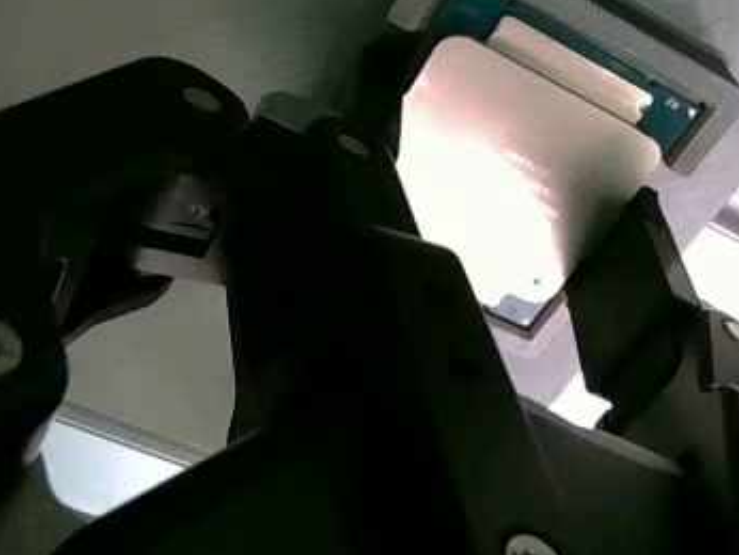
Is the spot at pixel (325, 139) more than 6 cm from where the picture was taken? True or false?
true

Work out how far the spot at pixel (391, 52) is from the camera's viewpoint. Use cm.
13.9 cm

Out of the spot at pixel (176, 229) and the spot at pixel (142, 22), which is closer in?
the spot at pixel (176, 229)

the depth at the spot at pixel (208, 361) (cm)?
18.6 cm

